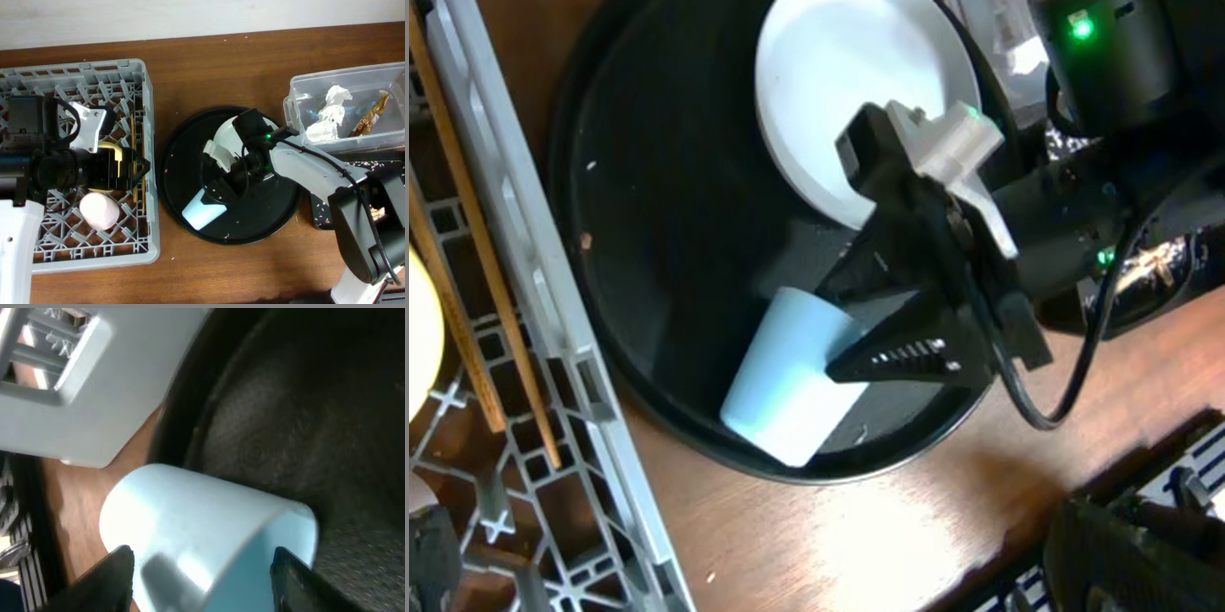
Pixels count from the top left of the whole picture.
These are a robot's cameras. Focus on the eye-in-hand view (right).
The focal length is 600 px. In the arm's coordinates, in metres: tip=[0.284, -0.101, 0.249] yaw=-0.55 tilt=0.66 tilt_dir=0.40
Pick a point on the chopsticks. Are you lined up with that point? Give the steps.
Chopsticks: at (474, 214)
Spot straight below the gripper: (563, 414)
Offset right in the picture: about -0.046 m
Offset up in the picture: about 0.100 m
Picture right, in the arm's axes = (cos(yaw), sin(yaw)) = (cos(-0.55), sin(-0.55)) = (0.853, -0.523)
Picture up, in the arm's axes = (-sin(yaw), cos(yaw)) = (0.523, 0.853)
Move = offset right * picture right + offset up * picture up = -0.046 * (0.853, -0.523) + 0.100 * (0.523, 0.853) = (0.013, 0.109) m
New position = tip + move = (0.284, -0.101) + (0.013, 0.109) = (0.297, 0.008) m
Distance to move = sqrt(0.013^2 + 0.109^2) = 0.110 m
Lined up (within 0.02 m)? 0.110 >= 0.02, so no
